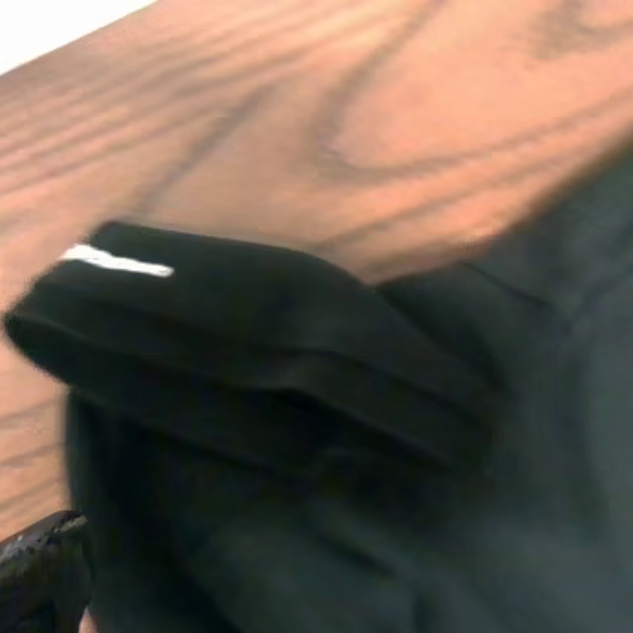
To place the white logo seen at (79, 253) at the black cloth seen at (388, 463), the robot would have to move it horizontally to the right in the image.
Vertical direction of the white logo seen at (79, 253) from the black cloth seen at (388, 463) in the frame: up
